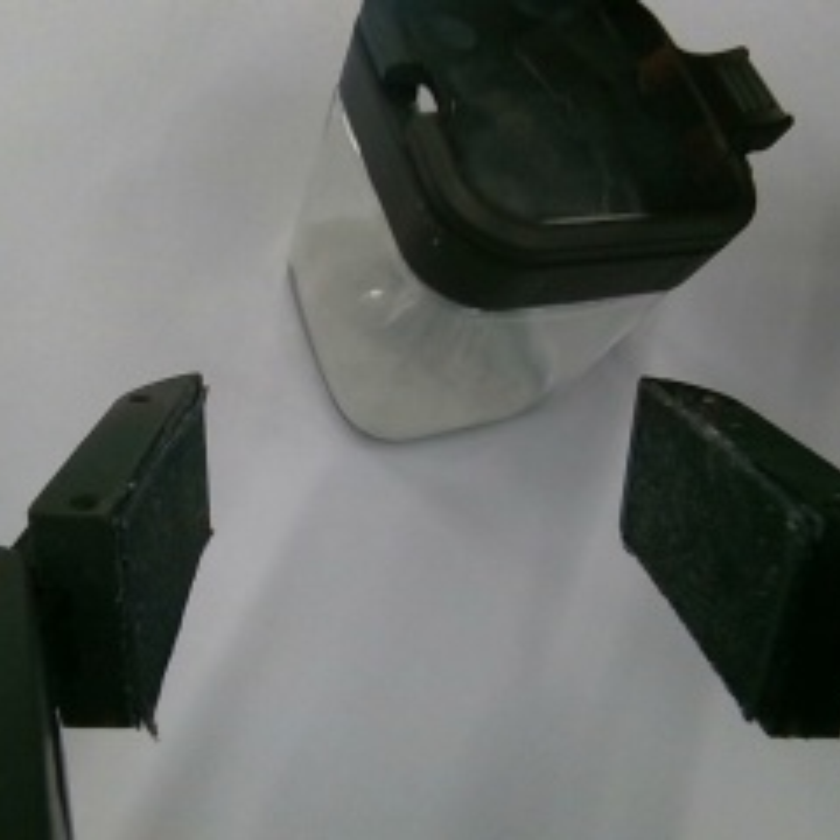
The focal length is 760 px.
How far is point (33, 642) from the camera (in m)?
0.061
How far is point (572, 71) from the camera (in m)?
0.152
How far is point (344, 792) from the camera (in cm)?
16.8
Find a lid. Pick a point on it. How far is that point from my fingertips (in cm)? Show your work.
Where the fingertips would meet: at (411, 433), depth: about 11.2 cm
Lid: at (558, 134), depth: about 14.4 cm
Ahead = object depth - fingertip depth = 14.4 - 11.2 = 3.2 cm
Right of the fingertips: about 3.1 cm
Down from the fingertips: about -5.6 cm
Straight-line distance = sqrt(ahead^2 + right^2 + down^2) = sqrt(3.2^2 + 3.1^2 + (-5.6)^2) = 7.2 cm
